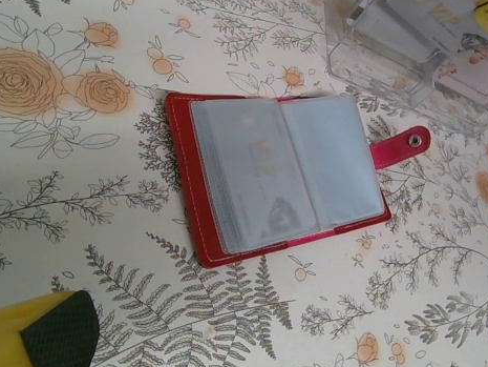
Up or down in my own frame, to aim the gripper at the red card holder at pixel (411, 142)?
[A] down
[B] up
[A]
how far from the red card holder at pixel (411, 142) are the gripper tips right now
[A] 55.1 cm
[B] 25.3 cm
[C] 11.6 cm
[B]
